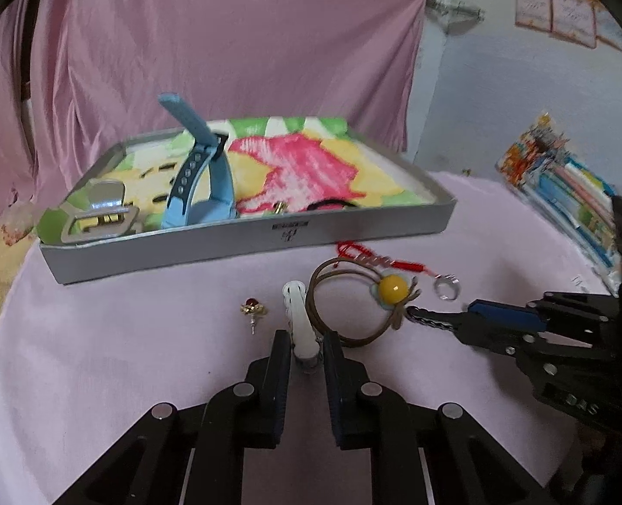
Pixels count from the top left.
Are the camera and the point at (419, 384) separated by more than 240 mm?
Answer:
No.
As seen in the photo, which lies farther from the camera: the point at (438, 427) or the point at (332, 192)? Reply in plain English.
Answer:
Looks like the point at (332, 192).
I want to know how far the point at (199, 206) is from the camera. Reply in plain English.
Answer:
Estimated at 181 mm.
